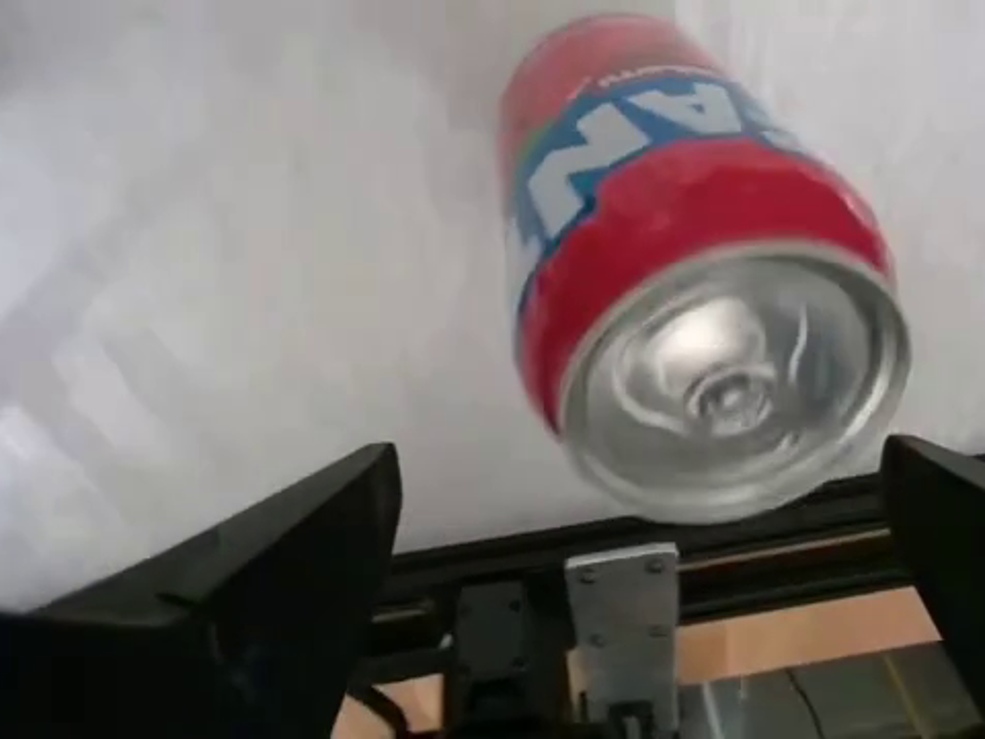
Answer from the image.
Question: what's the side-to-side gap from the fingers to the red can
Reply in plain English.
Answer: Relative to the jaws, the side-to-side position of the red can is 0.6 centimetres to the right.

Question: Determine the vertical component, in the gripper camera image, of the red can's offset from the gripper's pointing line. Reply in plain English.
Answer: Relative to where the jaws point in the wrist view, the red can is 3.7 centimetres up.

